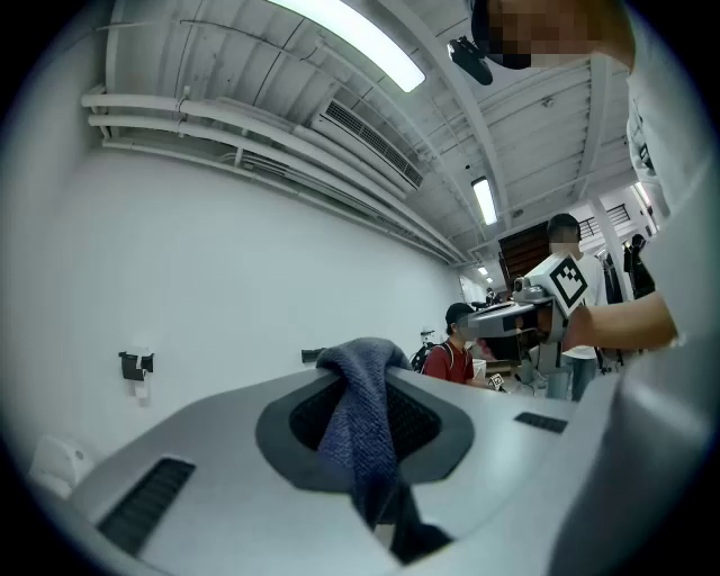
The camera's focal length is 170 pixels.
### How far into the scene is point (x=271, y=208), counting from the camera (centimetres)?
128.0cm

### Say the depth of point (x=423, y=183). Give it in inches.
79.2in

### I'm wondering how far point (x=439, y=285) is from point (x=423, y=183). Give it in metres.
2.158m

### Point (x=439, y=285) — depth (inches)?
135.6in

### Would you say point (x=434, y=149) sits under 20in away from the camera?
no

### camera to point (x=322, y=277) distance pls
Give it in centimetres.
146.2cm

